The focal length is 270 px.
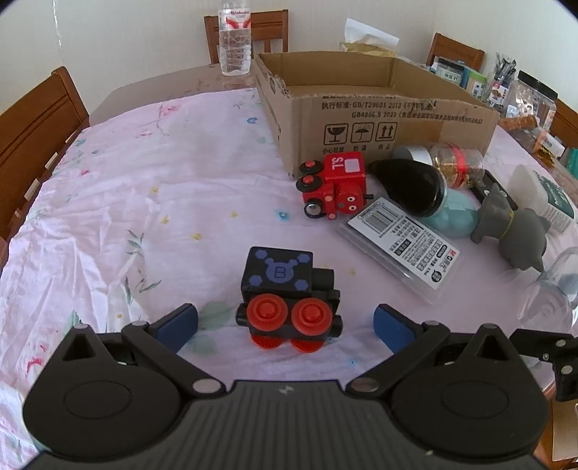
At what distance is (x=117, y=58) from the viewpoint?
85.0 centimetres

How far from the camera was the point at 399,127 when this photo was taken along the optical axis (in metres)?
0.203

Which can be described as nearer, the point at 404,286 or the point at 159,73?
the point at 404,286

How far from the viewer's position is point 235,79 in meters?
0.447

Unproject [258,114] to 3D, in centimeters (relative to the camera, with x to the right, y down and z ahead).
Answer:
(-3.5, -16.7, 32.0)

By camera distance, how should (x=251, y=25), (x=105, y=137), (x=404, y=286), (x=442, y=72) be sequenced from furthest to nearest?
(x=251, y=25)
(x=442, y=72)
(x=105, y=137)
(x=404, y=286)

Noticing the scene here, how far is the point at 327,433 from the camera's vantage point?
0.044 metres

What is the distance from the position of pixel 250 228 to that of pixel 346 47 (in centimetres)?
56.0

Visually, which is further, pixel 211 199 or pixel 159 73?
pixel 159 73

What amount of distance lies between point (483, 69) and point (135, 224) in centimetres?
156.4

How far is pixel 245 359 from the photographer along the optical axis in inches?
5.18

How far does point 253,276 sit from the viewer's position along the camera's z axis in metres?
0.135

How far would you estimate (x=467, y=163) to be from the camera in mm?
195

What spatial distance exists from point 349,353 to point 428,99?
211 millimetres

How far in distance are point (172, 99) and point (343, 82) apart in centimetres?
29.5

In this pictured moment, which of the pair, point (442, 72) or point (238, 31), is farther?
point (442, 72)

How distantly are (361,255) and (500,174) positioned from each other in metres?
0.256

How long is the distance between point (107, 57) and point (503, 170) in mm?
1480

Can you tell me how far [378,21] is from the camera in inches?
40.17

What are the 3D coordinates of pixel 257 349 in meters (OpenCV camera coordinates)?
(-0.015, 0.057, 0.136)

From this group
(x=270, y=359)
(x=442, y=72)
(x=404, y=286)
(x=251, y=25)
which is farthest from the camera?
(x=251, y=25)

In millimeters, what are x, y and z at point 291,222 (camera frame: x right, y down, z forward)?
(4, -15, 196)

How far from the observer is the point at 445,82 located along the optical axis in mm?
274
